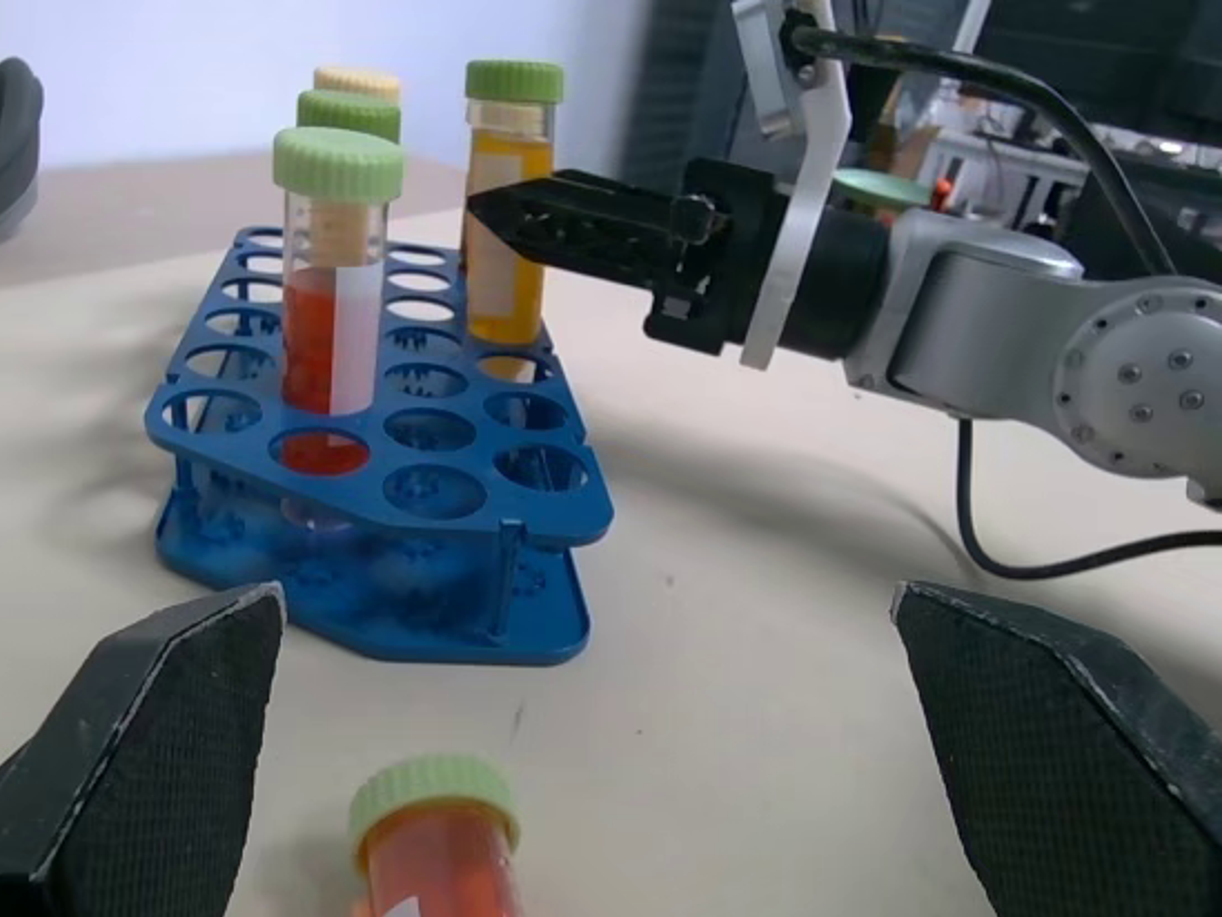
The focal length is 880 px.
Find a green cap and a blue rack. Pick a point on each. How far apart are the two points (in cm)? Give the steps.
Green cap: at (328, 165), depth ≈ 22.5 cm
Blue rack: at (444, 573), depth ≈ 26.5 cm
Offset across the image ≈ 11.0 cm
Depth offset = 26.5 - 22.5 = 4.0 cm
Distance = √(offset across the image² + depth offset²) = √(11.0² + 4.0²) = 11.7 cm
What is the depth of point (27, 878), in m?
0.055
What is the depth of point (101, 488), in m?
0.290
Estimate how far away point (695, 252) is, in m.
0.291
